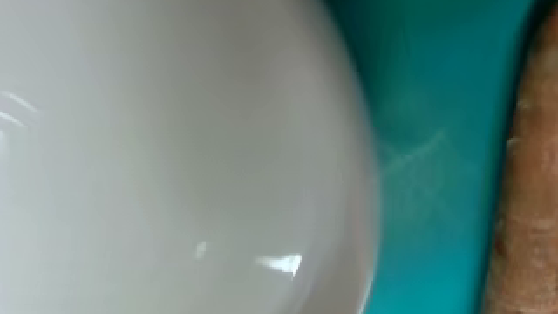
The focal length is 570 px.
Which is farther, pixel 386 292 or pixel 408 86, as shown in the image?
pixel 386 292

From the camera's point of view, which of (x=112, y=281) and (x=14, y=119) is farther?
(x=112, y=281)

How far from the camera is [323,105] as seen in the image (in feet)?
0.433

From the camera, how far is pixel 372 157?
14.3 centimetres

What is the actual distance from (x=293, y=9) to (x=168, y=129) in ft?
0.140

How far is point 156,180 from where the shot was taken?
14.9cm

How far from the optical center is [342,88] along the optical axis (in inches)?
5.17

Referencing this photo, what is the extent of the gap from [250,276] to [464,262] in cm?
6.2

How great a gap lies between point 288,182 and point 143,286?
0.057 m

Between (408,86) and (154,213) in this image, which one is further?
(154,213)

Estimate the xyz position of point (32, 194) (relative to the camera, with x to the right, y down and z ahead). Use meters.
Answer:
(-0.063, 0.010, 0.155)

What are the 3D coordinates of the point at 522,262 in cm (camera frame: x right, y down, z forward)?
(5.8, 2.5, 12.8)

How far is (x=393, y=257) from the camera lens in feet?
0.522

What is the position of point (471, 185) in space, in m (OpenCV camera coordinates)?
(0.050, 0.007, 0.142)

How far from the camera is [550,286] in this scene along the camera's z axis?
12.8 cm

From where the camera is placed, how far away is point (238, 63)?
13.1 cm

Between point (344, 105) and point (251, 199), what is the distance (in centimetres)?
3.6

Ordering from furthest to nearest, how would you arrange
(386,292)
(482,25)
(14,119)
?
1. (386,292)
2. (14,119)
3. (482,25)

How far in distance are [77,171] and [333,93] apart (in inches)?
2.70

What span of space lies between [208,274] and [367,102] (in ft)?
0.224

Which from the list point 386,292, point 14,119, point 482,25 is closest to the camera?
point 482,25

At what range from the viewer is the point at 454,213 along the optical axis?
0.148m

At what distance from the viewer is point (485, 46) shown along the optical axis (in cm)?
12.3
